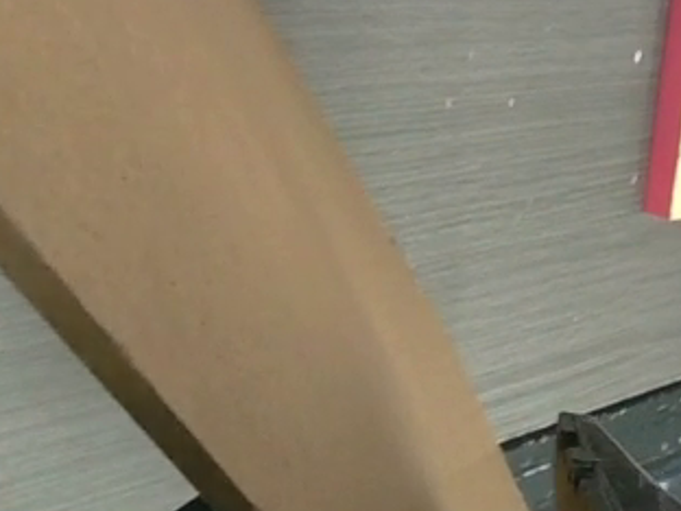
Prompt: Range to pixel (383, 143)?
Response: 39.3 cm

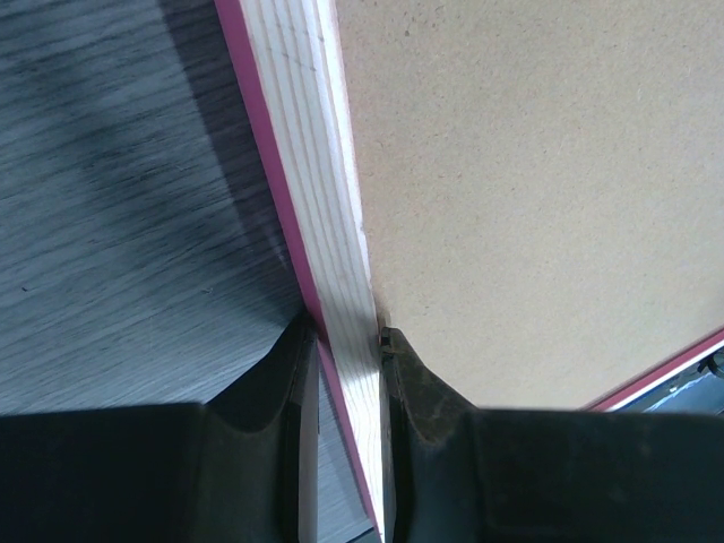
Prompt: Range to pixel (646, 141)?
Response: 16.3 cm

